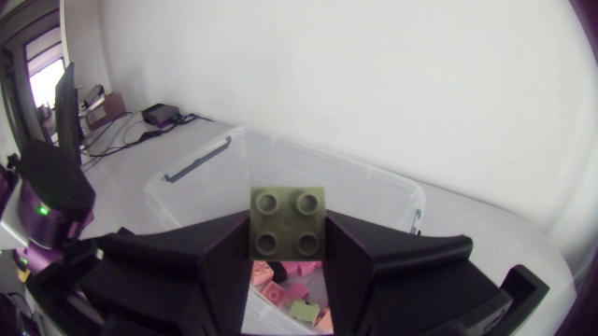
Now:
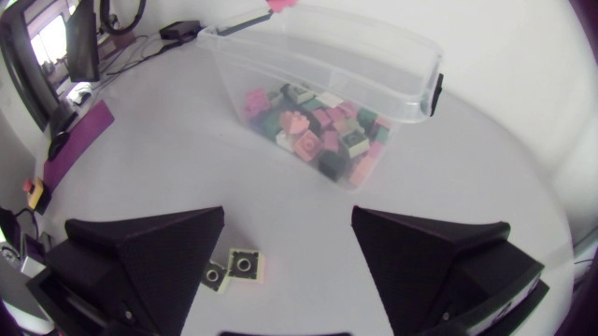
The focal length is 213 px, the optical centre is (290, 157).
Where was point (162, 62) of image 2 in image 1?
[141, 153]
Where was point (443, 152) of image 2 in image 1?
hidden
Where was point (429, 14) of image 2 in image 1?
[413, 102]
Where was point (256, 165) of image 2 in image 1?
hidden
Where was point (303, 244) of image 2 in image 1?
out of view
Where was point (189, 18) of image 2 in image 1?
[169, 102]
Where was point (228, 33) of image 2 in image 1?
[178, 177]
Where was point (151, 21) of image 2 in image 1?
[137, 96]
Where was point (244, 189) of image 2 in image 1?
hidden
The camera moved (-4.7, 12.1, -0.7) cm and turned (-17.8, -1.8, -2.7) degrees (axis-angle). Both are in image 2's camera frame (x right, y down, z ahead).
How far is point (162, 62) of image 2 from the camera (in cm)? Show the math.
Same point in image 1: (141, 153)
Lens distortion: too large to triangulate
Depth by eye ≈ 61.1 cm
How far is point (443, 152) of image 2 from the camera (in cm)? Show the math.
Same point in image 1: hidden, so can't triangulate
Depth by eye ≈ 31.3 cm
